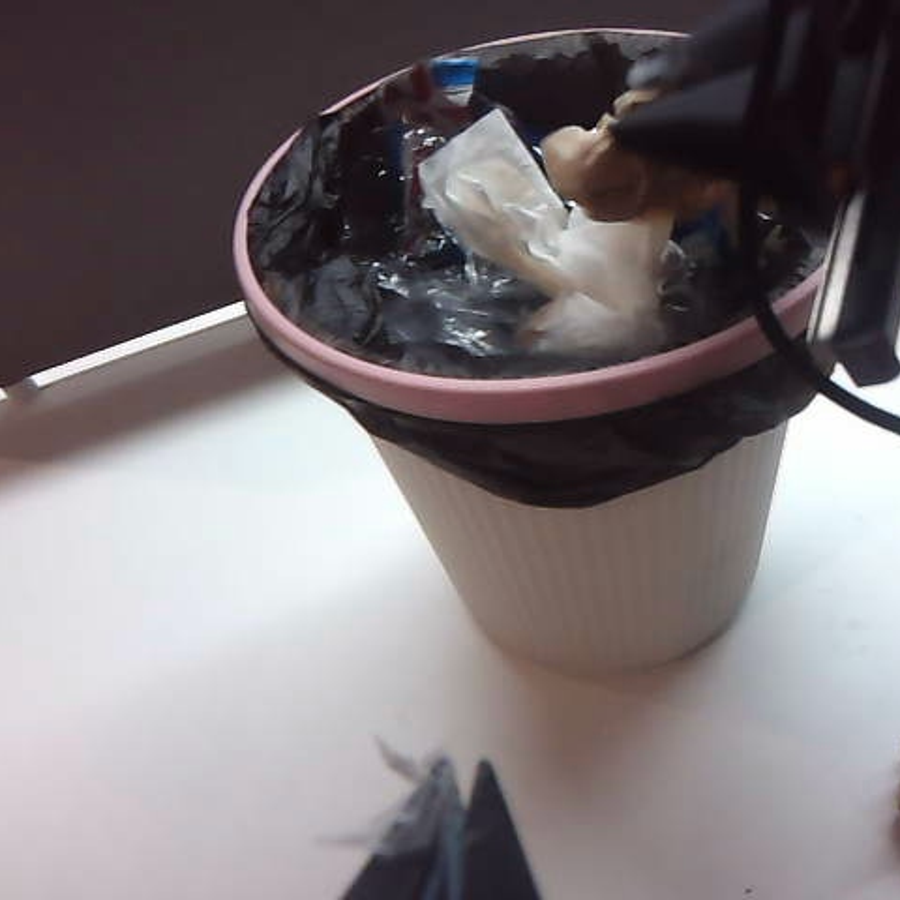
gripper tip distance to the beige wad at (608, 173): 21.8 cm
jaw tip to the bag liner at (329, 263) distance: 29.2 cm
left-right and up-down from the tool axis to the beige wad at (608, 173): right 2.6 cm and up 2.6 cm
